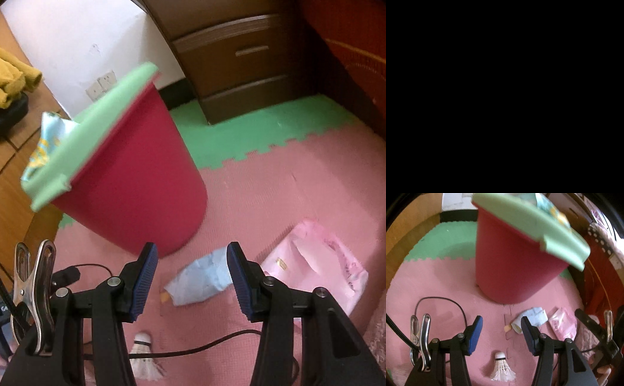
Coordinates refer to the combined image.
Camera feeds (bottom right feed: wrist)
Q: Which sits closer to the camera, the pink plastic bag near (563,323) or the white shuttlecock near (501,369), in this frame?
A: The white shuttlecock.
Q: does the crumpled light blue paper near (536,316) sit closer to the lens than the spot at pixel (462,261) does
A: Yep.
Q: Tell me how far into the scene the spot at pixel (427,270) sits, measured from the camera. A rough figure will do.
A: Roughly 10 inches.
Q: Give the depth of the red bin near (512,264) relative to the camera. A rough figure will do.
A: Roughly 5 inches.
